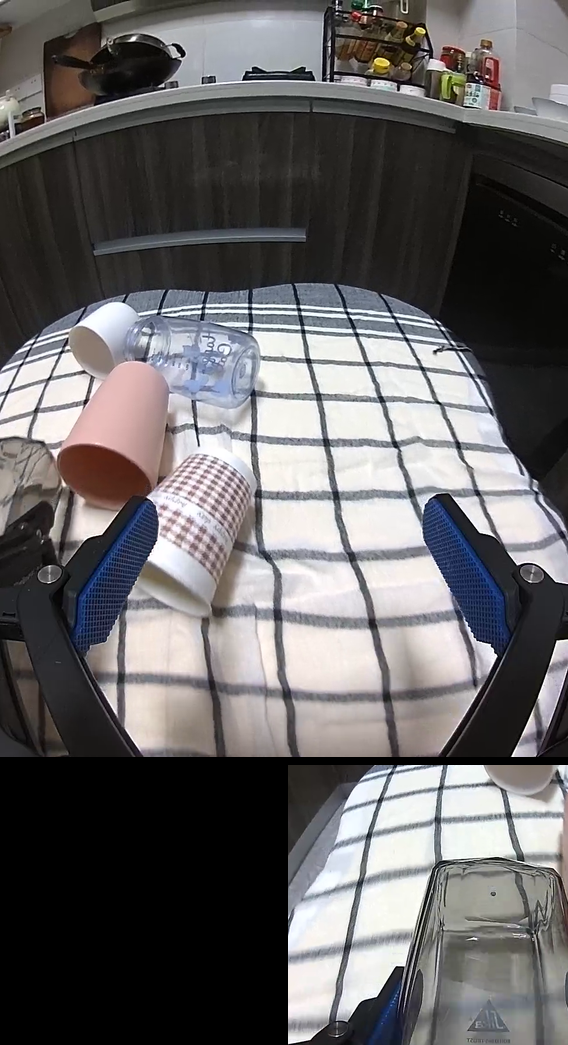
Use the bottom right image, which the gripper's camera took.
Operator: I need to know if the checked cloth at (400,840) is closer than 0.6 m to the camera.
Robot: yes
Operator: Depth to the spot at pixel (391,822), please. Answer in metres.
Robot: Estimated at 0.262 m.
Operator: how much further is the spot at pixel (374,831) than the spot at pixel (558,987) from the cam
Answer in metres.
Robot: Close to 0.164 m.
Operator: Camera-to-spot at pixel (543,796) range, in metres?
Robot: About 0.251 m.
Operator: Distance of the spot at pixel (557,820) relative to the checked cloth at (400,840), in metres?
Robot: Around 0.137 m, point to point.
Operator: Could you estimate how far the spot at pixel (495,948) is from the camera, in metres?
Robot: Maybe 0.106 m.
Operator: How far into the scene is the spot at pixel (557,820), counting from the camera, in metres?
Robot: Around 0.231 m.
